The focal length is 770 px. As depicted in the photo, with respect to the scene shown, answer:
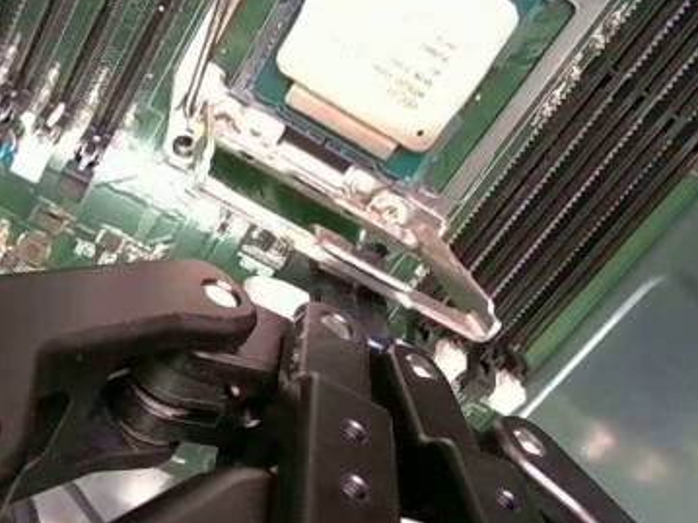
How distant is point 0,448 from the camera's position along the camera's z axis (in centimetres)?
6.6

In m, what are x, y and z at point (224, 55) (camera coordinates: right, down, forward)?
(-0.028, -0.046, 0.175)

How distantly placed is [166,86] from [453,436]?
11.0cm

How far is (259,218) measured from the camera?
0.20 m

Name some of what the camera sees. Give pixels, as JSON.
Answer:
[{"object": "lever", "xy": [391, 278]}]

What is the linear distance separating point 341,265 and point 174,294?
0.05 meters

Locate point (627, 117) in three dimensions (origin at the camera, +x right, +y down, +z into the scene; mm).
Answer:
(66, -34, 192)

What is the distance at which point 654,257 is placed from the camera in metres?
0.21

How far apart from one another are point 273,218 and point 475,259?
0.05 m

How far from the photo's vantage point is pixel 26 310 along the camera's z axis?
8.5 cm

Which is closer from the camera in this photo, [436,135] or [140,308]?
[140,308]

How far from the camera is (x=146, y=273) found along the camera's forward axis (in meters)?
0.11

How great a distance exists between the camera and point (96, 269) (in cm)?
10.2

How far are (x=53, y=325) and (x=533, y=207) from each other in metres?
0.14

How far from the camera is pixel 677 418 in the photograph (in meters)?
0.18

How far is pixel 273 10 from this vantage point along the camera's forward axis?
17.2 cm

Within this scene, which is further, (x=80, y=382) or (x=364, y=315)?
(x=364, y=315)

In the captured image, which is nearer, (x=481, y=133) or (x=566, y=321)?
(x=481, y=133)
